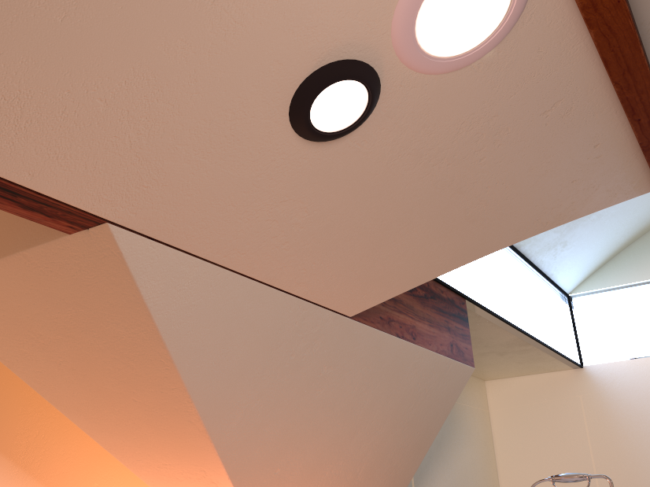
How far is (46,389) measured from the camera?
85.6 inches

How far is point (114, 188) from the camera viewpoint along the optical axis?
1.53 meters

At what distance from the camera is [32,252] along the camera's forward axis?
1721mm

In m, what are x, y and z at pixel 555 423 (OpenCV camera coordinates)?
(1.81, 1.42, 5.42)

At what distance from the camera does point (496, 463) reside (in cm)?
557

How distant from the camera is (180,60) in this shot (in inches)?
54.9

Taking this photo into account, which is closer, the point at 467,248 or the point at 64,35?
the point at 64,35

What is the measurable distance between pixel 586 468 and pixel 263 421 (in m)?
3.79

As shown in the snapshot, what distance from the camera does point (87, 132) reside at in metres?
1.40

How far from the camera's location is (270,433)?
237 centimetres

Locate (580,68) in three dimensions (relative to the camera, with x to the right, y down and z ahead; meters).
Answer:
(0.71, -0.49, 1.98)

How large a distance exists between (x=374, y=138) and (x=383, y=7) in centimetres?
38

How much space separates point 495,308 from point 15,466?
104 inches

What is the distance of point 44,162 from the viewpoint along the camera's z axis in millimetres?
1400

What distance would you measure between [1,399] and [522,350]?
3.34m

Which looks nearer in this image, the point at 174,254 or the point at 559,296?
the point at 174,254

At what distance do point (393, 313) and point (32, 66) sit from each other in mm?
1795

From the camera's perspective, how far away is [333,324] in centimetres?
238

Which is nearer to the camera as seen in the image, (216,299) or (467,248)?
(216,299)

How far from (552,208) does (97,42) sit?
1.77m

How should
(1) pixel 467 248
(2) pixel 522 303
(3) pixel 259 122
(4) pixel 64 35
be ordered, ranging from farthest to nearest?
1. (2) pixel 522 303
2. (1) pixel 467 248
3. (3) pixel 259 122
4. (4) pixel 64 35

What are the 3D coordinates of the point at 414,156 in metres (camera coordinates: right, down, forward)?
(0.25, -0.24, 1.95)

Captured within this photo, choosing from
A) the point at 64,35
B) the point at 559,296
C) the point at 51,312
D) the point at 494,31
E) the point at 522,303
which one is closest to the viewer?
the point at 64,35
